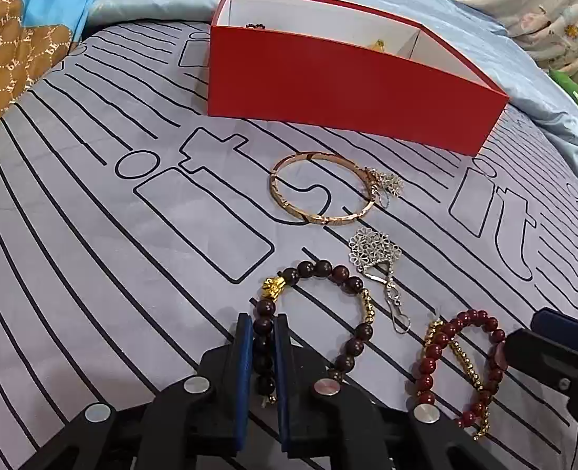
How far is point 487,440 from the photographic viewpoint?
0.359 feet

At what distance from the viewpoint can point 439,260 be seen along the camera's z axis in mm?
168

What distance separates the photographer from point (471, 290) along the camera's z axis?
160 mm

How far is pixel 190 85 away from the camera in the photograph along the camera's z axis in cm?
22.7

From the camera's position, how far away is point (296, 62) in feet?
0.583

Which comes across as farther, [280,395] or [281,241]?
[281,241]

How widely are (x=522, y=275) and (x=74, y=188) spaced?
11.08 inches

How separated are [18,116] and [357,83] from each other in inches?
10.09

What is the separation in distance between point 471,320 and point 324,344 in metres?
0.082

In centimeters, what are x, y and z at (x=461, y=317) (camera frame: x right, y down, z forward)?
(8.8, 4.1, 14.3)

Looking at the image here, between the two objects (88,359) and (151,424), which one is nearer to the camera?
(151,424)

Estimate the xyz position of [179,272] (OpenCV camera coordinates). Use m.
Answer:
(-0.047, 0.016, 0.133)

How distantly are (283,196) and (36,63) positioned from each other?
330mm

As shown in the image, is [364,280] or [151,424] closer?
[151,424]

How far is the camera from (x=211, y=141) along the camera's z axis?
0.620 ft

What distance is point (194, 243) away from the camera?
143mm

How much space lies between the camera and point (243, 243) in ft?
0.488

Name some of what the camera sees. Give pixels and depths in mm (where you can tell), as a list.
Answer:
- dark bead bracelet [354,345]
- red box [346,88]: 194 mm
